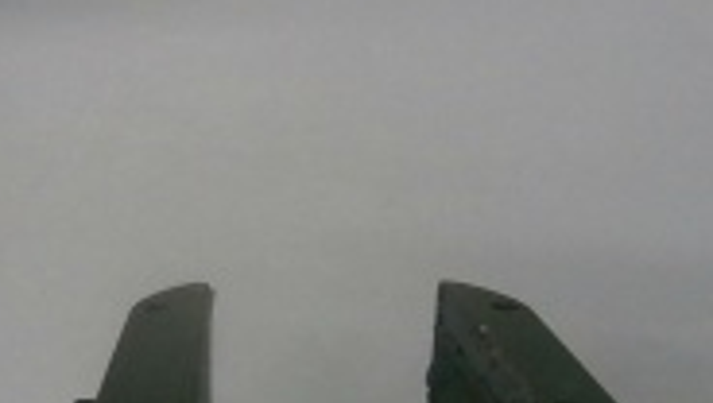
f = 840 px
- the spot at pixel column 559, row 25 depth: 0.205 metres.
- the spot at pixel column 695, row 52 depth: 0.191 metres.
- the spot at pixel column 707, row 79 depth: 0.185 metres.
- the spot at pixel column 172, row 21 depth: 0.238 metres.
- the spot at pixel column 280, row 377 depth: 0.149 metres.
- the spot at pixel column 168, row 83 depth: 0.217 metres.
